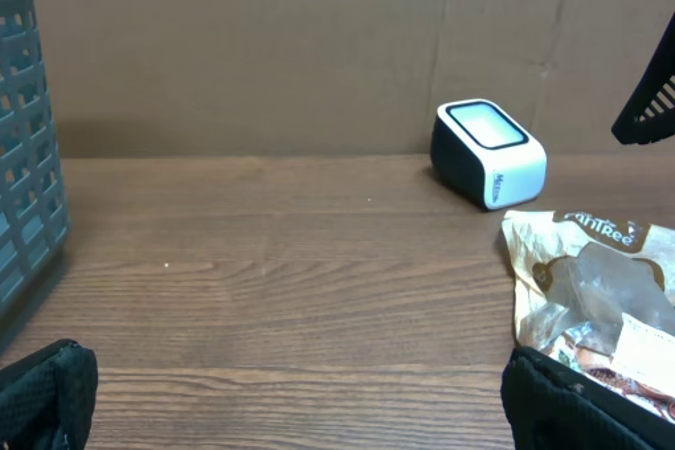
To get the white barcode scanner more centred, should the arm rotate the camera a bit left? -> No
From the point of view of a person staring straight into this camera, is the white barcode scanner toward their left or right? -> Left
